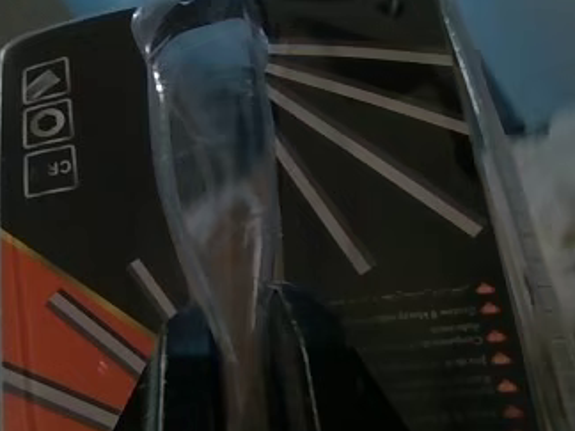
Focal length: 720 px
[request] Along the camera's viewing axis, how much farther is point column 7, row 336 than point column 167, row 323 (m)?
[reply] 0.031
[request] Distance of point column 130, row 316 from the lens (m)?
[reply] 0.120
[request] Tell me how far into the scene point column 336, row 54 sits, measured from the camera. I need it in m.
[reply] 0.145
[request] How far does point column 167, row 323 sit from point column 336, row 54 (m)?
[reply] 0.074
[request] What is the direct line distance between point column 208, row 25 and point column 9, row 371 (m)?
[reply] 0.073
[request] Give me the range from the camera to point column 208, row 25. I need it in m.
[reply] 0.136
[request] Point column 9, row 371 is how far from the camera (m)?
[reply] 0.120
